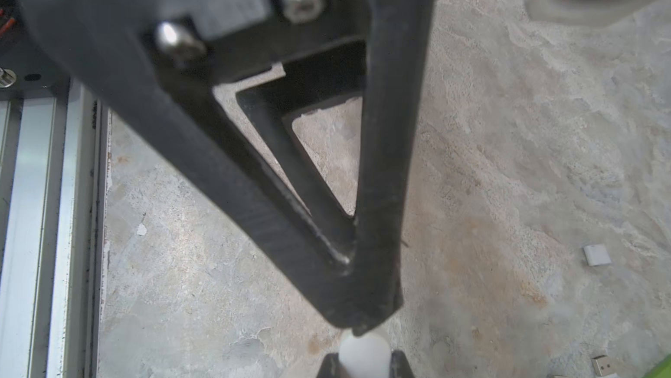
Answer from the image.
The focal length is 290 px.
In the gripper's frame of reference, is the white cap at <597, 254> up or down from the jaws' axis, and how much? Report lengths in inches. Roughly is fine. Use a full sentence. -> The TCP, moving up or down in the end effector's frame to center on the white cap at <597, 254>, needs to go 3 inches down.
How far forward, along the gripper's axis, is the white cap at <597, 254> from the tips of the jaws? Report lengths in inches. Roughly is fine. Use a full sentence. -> The remaining forward travel before the fingers are even with the white cap at <597, 254> is 6 inches.
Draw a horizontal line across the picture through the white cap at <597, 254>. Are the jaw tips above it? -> No.
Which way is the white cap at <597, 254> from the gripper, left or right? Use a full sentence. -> To reach the white cap at <597, 254>, the hand has to go right.
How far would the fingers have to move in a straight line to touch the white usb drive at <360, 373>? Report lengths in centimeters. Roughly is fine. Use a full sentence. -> The distance separating the white usb drive at <360, 373> from the fingertips is 1 centimeter.
